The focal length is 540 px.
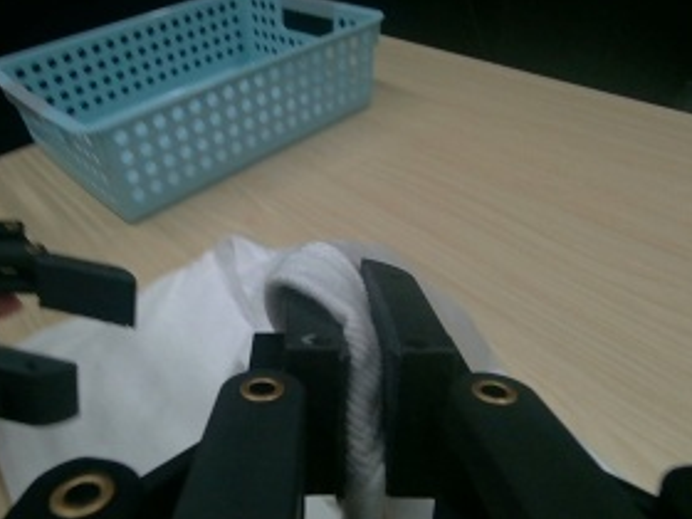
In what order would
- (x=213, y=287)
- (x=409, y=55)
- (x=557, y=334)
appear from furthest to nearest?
(x=409, y=55) → (x=213, y=287) → (x=557, y=334)

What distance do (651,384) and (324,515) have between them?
0.557 feet

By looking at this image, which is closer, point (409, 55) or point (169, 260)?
point (169, 260)

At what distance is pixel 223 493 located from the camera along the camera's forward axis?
5.1cm

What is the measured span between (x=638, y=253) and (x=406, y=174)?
16.8cm

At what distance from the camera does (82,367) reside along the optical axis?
285 millimetres

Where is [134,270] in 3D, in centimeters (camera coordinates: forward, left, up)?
(34.6, 14.1, -0.7)

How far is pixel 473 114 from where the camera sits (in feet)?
1.666

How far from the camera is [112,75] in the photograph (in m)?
0.517

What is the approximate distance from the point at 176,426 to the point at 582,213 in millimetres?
297

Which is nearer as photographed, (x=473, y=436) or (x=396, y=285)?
(x=473, y=436)

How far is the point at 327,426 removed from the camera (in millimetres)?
76

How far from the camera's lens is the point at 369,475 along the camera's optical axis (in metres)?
0.080

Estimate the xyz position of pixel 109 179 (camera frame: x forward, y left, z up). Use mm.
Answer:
(362, 166, 57)

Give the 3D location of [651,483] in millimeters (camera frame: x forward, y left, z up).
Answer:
(235, -126, -93)

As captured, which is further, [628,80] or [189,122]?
[628,80]

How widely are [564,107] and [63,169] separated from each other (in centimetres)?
45.7

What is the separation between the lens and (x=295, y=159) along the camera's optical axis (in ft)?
1.492

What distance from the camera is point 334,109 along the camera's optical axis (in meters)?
0.491

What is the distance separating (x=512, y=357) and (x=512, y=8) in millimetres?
1549

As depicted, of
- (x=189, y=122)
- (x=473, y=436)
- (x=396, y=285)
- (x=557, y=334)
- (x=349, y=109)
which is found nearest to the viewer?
(x=473, y=436)

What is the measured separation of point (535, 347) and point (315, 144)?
0.266 m

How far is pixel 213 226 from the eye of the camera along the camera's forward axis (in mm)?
385
